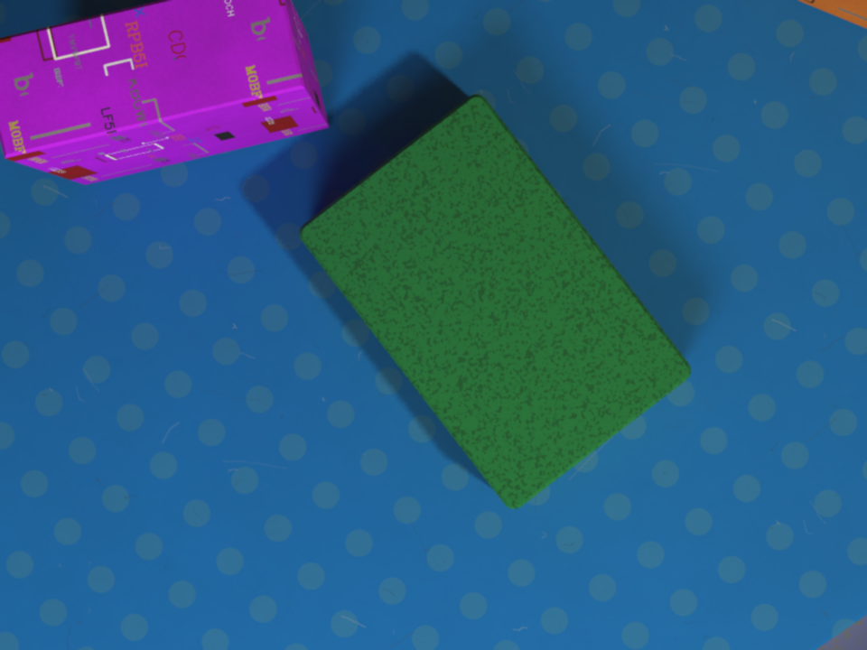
Please report the distance between the lens and the box at (156, 87). [cm]
38.7 cm
What's the camera depth reading for point (461, 32)? [cm]
47.7 cm
What is the distance between the box at (156, 87) and point (844, 179), measured point to point? [cm]
21.7 cm
Am I right that point (844, 179) is closer to the camera than point (174, 43), or not? (Y/N)
N
From the camera, how far is the sponge at (495, 301)? [cm]
45.3 cm
Camera distance of point (9, 20)? [cm]
47.7 cm
Compute the depth of point (141, 163) in camera coordinates. [cm]
45.9 cm
Along the viewing direction, how far away is point (7, 580)? [cm]
48.0 cm
